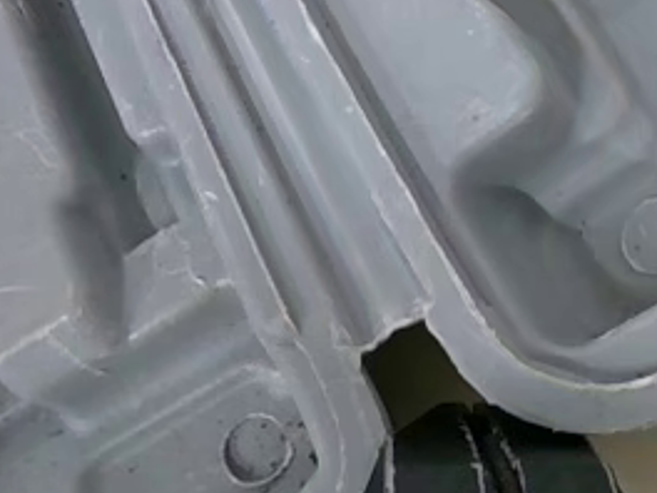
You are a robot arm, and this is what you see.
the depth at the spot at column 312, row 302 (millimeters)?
91 mm
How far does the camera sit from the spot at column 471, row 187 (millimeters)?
94 mm
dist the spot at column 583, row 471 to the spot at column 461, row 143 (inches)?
1.3 in
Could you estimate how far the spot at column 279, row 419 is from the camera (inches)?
4.1 in
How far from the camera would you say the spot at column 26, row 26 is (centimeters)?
12.8 cm
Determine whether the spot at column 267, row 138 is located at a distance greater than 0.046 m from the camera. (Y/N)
Y
